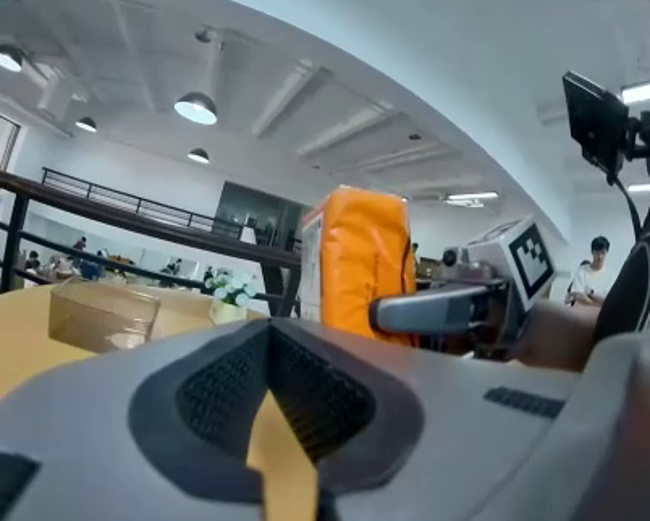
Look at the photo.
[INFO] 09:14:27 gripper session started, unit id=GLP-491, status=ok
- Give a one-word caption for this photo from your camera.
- Gripper
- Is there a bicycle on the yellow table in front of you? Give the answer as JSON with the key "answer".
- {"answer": "no"}
- Camera-to-packet @ (361,261) range (feet)? Tell me briefly.
- The camera depth at the packet @ (361,261) is 0.6 feet.
- What depth does the camera see the surface at (162,149) at (feet)? Answer in a sentence.
- Measured from the camera, the surface at (162,149) is 12.9 feet away.
- I want the one farther from the camera, the surface at (219,67) or the surface at (429,201). Answer in a sentence.
- Of the surface at (219,67) and the surface at (429,201), the one with the larger depth is the surface at (429,201).
- Say the depth of the surface at (76,311). (Unit: feet) Answer in a sentence.
- The picture puts the surface at (76,311) at a depth of 0.9 feet.
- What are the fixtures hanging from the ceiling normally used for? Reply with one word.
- Lighting
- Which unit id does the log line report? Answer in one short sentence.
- The unit id is GLP-491.
